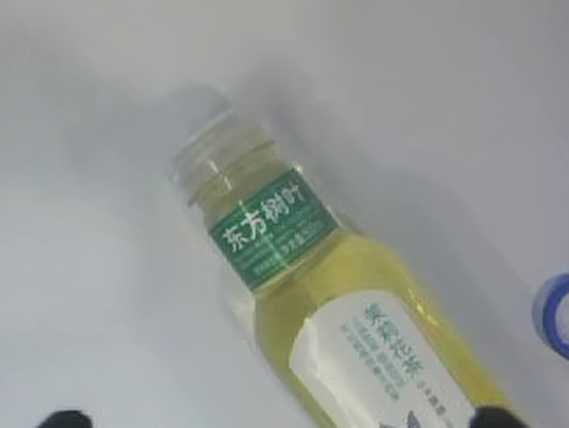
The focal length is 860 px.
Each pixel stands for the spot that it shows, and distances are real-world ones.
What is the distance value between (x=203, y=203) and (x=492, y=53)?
13.1cm

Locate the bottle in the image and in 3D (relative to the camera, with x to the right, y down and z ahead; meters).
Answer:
(340, 347), at (0.019, 0.045, 0.288)

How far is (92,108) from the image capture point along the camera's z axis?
13.79 inches

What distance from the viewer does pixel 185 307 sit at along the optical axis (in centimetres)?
35.0

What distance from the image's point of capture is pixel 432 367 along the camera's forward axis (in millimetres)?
289

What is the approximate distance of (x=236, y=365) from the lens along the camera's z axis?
0.35 meters

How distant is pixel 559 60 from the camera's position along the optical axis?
1.138ft

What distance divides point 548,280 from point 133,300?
167mm

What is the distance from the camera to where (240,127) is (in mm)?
307

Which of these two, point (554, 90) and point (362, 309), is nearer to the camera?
point (362, 309)

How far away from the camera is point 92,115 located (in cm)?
35.0

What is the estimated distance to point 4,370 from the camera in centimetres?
35.2

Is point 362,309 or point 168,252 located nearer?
point 362,309

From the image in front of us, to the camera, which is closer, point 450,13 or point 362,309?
point 362,309

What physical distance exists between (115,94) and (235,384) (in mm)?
127

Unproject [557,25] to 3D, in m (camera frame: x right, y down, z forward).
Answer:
(0.107, -0.074, 0.347)

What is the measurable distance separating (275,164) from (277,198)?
0.043 ft

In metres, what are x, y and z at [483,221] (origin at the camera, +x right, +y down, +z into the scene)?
(0.079, 0.003, 0.348)
